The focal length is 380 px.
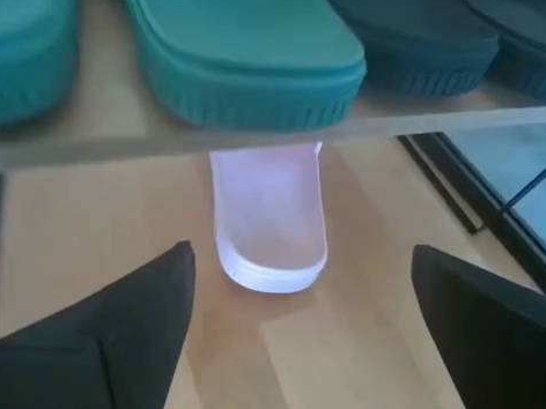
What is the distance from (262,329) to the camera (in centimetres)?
25.0

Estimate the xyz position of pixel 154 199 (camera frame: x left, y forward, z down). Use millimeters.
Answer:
(93, 297, -4)

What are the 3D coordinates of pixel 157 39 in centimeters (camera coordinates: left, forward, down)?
(3.7, 12.1, -5.3)

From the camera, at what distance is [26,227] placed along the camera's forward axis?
260 mm

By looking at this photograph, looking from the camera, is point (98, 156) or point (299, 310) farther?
point (299, 310)

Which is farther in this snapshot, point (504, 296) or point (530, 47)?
point (530, 47)

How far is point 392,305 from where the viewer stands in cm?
28.2

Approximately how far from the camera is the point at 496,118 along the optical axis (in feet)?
0.68

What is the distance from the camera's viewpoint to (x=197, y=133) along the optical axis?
14.1 centimetres

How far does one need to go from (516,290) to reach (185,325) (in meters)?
0.08

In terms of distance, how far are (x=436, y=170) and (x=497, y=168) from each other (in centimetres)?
161.2

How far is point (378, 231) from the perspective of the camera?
0.33 metres

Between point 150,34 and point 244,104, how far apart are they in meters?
0.04

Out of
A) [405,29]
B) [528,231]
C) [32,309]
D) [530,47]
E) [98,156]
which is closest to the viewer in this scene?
[98,156]

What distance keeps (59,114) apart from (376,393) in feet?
0.77

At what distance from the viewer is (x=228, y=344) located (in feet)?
0.79

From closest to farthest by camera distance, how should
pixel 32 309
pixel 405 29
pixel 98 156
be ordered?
1. pixel 98 156
2. pixel 405 29
3. pixel 32 309

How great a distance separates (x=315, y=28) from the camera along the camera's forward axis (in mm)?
140

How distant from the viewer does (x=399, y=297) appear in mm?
287

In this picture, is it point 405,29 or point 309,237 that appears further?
point 309,237

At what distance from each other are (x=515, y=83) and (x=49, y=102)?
217 mm

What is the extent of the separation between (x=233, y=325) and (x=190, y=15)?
187 millimetres

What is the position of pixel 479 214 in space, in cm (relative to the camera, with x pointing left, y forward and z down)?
(-19.7, 35.7, 0.9)
